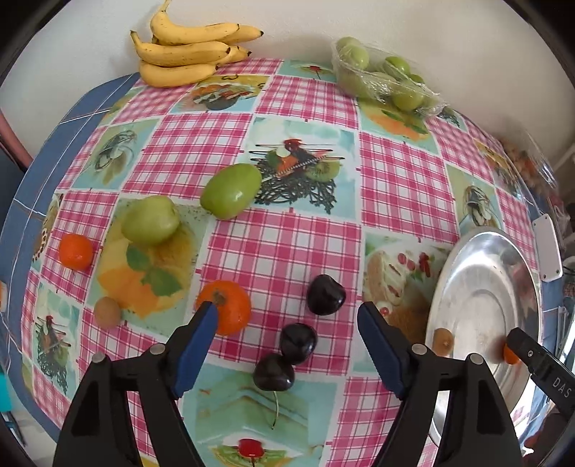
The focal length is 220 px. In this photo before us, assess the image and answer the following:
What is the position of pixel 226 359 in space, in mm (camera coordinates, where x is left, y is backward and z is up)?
(44, -142, -82)

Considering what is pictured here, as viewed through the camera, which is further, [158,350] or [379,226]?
[379,226]

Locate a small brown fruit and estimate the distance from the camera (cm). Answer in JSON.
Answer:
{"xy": [107, 311], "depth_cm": 12.6}

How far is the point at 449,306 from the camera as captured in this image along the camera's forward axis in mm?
161

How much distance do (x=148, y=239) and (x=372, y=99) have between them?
32.2cm

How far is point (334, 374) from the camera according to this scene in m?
0.142

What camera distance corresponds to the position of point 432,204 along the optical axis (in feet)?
0.650

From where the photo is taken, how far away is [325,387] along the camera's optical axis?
13.8 centimetres

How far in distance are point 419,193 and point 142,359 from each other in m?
0.260

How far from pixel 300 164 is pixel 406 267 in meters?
0.137

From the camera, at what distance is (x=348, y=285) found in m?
0.166

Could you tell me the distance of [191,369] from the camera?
2.75 inches

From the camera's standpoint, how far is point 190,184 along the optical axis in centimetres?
19.1

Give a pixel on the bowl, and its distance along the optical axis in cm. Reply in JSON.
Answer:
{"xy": [464, 273], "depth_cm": 17.0}

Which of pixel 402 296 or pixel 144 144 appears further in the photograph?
pixel 144 144

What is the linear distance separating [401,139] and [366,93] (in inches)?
3.29

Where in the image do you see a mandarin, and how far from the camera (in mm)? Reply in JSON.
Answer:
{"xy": [230, 311], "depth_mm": 126}

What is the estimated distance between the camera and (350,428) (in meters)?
0.125

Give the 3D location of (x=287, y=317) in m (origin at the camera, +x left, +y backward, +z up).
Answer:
(-0.001, -0.156, -0.052)

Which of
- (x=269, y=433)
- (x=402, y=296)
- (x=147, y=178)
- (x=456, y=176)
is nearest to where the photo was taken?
(x=269, y=433)
